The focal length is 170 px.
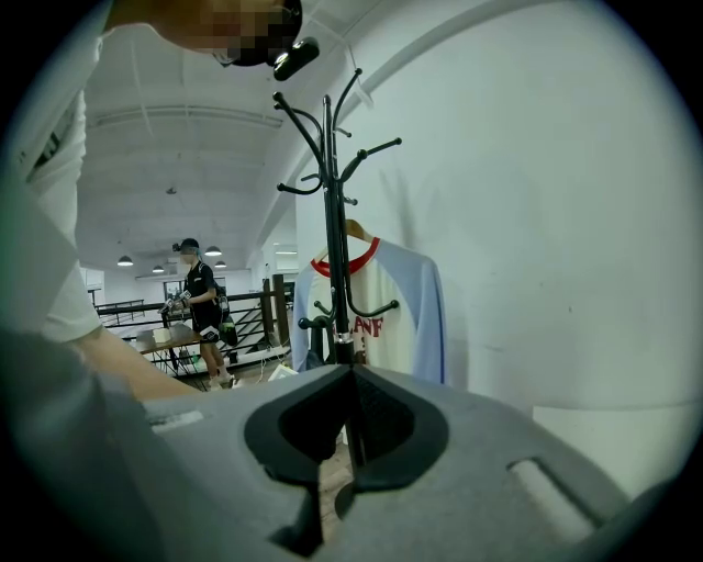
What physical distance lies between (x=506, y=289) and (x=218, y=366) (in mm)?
2458

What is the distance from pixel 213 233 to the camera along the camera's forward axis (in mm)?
4600

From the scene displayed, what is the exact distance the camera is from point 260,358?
211.5 centimetres

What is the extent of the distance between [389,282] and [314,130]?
1425 millimetres

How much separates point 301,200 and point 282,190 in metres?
1.13

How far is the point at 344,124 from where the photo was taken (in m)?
0.82

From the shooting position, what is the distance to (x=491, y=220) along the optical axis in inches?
14.09

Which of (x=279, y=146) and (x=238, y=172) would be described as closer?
(x=279, y=146)

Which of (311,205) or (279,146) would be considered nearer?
(311,205)

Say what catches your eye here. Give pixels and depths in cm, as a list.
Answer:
- coat rack [333,220]: 39.7 cm

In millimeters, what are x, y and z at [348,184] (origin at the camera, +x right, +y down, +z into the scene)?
(-18, -500, 816)

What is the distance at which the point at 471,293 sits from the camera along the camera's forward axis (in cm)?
41.7

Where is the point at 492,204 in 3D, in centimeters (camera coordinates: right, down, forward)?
(38.1, -20.1, 35.0)

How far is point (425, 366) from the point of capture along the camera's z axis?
342 mm

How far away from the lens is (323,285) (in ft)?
1.65

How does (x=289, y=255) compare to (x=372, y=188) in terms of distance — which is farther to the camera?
(x=289, y=255)

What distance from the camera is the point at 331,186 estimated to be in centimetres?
38.3

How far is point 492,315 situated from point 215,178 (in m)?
4.56
